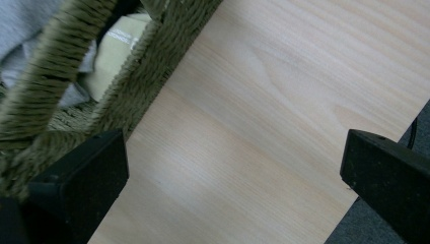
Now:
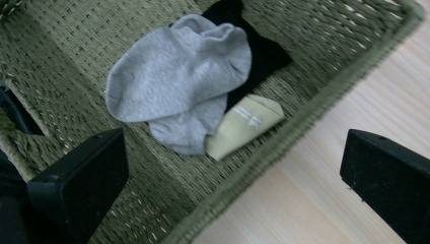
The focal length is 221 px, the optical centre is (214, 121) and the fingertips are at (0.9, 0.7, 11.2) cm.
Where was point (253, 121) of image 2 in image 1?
[134, 43]
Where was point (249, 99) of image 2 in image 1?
[128, 17]
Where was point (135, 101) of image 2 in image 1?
out of view
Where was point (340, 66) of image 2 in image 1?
out of view
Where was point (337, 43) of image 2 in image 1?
out of view
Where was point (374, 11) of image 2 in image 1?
out of view
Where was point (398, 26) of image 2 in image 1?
out of view
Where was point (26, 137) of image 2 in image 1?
out of view
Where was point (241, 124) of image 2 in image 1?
[123, 51]
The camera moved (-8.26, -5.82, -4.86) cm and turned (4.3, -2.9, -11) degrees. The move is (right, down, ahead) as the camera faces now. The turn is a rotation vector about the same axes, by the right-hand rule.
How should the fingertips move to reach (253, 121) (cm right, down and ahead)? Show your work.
Match in image 1: (134, 43)
Lens distortion: small
Without the rotation = (134, 43) rotated by (-4.3, 2.9, 11) degrees = (162, 50)
Parallax in x = 162 - 253 = -91 px
Pixels from centre = 162 - 214 = -52 px
Depth = (focal length · move right - pixels from centre · move ahead) / parallax = (221 · (-8.26) - (-52) · (-4.86)) / (-91) = (-1825.46 - 252.72) / (-91) = -2078.18 / (-91) = 22.8 cm
Right of the camera = (x - centre x) · depth / focal length = (253 - 214) · 22.8 / 221 = 4.0 cm
Down from the camera = (y - centre y) · depth / focal length = (121 - 121) · 22.8 / 221 = 0.0 cm
Offset = (right, down, depth) - fingertips = (4.0, 0.0, 22.8) - (0.9, 0.7, 11.2) = (3.1, -0.7, 11.6) cm
Would closing now pinch that exact spot? no
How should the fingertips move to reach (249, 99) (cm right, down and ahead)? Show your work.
Match in image 1: (128, 17)
Lens distortion: small
Without the rotation = (128, 17) rotated by (-4.3, 2.9, 11) degrees = (162, 25)
Parallax in x = 162 - 249 = -87 px
Pixels from centre = 162 - 214 = -52 px
Depth = (focal length · move right - pixels from centre · move ahead) / parallax = (221 · (-8.26) - (-52) · (-4.86)) / (-87) = (-1825.46 - 252.72) / (-87) = -2078.18 / (-87) = 23.9 cm
Right of the camera = (x - centre x) · depth / focal length = (249 - 214) · 23.9 / 221 = 3.8 cm
Down from the camera = (y - centre y) · depth / focal length = (99 - 121) · 23.9 / 221 = -2.4 cm
Offset = (right, down, depth) - fingertips = (3.8, -2.4, 23.9) - (0.9, 0.7, 11.2) = (2.9, -3.1, 12.7) cm
Would closing now pinch that exact spot? no
